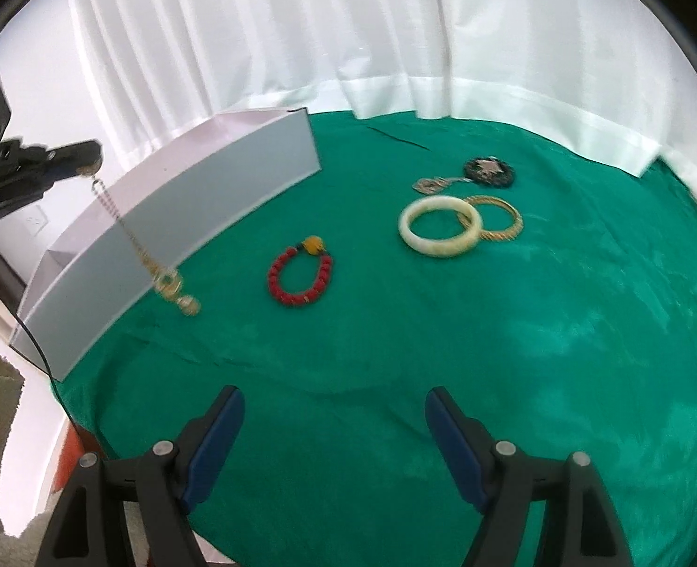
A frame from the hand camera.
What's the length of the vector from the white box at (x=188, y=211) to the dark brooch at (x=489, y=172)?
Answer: 0.367 metres
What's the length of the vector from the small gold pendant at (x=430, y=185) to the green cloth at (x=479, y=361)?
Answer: 0.224 metres
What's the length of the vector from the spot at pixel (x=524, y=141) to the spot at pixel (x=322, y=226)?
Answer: 0.373 metres
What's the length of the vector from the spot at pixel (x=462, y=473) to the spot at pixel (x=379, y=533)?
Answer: 0.093 metres
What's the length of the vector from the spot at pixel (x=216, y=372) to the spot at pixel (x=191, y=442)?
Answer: 0.150 metres
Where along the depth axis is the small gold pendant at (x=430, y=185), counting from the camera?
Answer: 0.321 metres
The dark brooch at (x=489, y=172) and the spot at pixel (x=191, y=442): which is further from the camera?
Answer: The dark brooch at (x=489, y=172)
